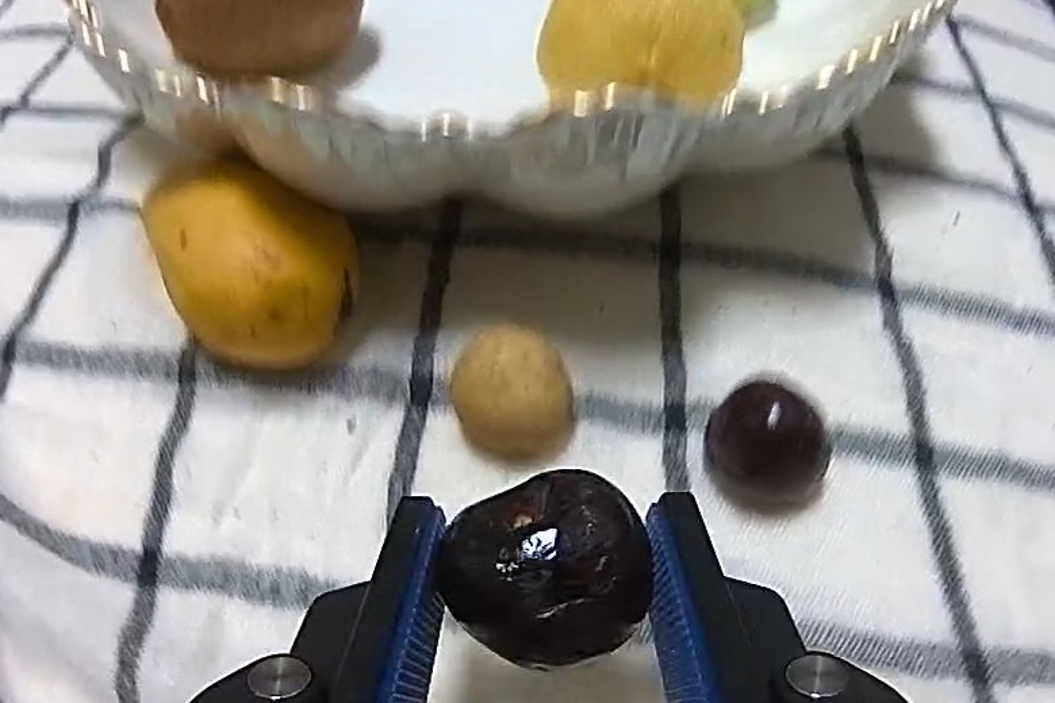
[request] Would a student be correct in claiming the camera is closer to the dark fruit at (541,568) than to the small tan round fruit at (511,392)?
Options: no | yes
[reply] yes
[request] Sorting the small tan round fruit at (511,392) and the dark fruit at (541,568) by pixel row counted from the top, largest first, which ends up first in the list: the dark fruit at (541,568) or the small tan round fruit at (511,392)?
Options: the dark fruit | the small tan round fruit
[reply] the dark fruit
[request] Rebuilding this photo as paper cutout layers, should the small tan round fruit at (511,392) be placed in front of the dark fruit at (541,568)?
Options: no | yes
[reply] no
